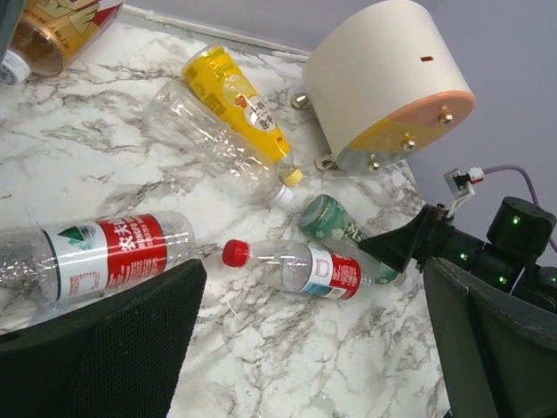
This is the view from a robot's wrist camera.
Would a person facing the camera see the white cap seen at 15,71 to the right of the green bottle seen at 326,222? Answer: yes
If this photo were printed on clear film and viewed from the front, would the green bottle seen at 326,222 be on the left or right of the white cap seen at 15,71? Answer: right
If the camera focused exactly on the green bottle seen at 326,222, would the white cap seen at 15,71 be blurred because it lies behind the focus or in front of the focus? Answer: in front of the focus
